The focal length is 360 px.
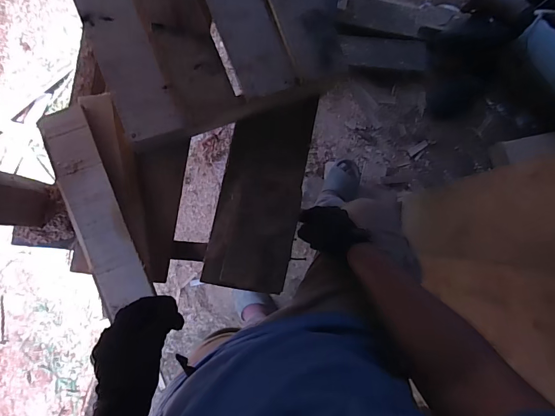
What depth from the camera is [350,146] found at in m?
1.458

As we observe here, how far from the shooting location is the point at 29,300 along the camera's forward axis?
163.7 centimetres

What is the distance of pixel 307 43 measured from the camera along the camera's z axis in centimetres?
63.0

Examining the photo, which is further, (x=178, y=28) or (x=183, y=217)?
(x=183, y=217)

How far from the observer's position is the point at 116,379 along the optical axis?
1.413 feet

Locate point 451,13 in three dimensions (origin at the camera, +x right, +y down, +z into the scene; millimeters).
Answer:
(696, -780, 1449)

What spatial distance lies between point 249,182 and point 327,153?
814 millimetres

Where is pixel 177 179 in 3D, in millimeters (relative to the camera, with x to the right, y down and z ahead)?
(-193, -56, 697)

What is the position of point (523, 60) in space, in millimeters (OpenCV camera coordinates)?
(959, -576, 1406)

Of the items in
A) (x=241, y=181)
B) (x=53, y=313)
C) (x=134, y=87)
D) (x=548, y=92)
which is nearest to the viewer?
(x=134, y=87)

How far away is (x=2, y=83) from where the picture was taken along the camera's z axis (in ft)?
6.304

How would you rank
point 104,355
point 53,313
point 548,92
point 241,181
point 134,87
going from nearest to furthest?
1. point 104,355
2. point 134,87
3. point 241,181
4. point 548,92
5. point 53,313

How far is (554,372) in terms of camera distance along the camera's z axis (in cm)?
57.7

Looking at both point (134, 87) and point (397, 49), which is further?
point (397, 49)

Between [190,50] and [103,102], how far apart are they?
0.624 feet

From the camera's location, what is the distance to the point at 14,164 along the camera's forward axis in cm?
186.8

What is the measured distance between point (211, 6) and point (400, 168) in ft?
3.412

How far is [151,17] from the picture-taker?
1.996 ft

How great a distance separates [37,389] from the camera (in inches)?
60.17

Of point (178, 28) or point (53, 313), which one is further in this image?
point (53, 313)

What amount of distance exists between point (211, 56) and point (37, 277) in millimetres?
1534

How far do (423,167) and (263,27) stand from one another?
1.042m

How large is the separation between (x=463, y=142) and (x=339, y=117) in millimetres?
554
